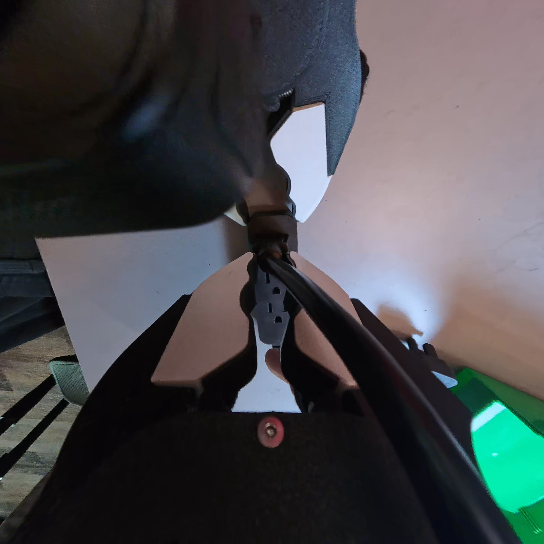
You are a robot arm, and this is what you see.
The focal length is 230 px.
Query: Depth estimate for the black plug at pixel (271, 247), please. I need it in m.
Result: 0.137 meters.
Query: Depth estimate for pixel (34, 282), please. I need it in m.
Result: 0.224 meters.
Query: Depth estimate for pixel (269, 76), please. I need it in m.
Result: 0.081 meters.
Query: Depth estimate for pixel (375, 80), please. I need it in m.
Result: 0.154 meters.
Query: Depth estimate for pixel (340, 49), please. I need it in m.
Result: 0.078 meters.
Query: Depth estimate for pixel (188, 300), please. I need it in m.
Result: 0.092 meters.
